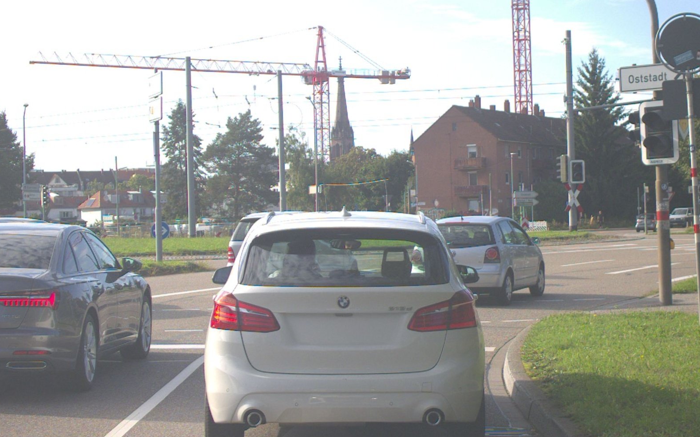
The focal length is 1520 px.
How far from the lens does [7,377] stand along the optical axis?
12.0 metres

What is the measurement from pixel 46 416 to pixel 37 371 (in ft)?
1.35

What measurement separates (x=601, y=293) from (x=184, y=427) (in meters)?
17.4

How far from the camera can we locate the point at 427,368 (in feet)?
29.3

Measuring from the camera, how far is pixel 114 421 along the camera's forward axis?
1142cm

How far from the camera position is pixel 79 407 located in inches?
479

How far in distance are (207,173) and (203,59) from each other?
5.24 m

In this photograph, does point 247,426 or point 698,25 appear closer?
point 247,426

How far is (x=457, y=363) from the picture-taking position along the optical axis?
897 cm

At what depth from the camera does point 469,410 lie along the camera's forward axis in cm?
888

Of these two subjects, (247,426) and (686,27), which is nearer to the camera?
(247,426)

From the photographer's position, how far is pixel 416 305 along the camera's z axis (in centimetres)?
893

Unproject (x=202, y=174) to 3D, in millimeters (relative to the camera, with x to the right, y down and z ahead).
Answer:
(-6873, -2053, 70558)

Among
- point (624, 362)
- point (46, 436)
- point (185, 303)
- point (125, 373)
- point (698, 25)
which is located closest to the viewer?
point (46, 436)

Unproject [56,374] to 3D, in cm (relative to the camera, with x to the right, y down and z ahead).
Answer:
(-235, 125, 1216)

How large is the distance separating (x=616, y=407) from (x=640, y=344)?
461cm

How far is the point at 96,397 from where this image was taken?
42.0ft

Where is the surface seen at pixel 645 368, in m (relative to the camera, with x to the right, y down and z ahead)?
(2.52, 1.27, 12.89)

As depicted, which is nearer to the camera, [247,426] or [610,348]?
[247,426]

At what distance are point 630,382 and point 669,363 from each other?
4.00 ft

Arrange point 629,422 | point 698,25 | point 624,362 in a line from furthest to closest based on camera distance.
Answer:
point 698,25 > point 624,362 > point 629,422

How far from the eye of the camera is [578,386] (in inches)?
466

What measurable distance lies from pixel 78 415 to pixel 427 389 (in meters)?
3.90
